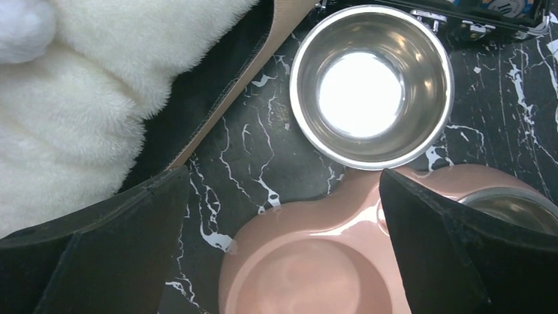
Operator: Give me the width of the loose steel bowl at [370, 85], please. (in millimetres)
Robot: 132
Operator: Distance from camera: which is greater, the loose steel bowl at [370, 85] or the white cushion at [74, 81]?
Robot: loose steel bowl
Operator: Estimate the camera's range to the pink feeder at [314, 261]. (in millimetres)
Robot: 298
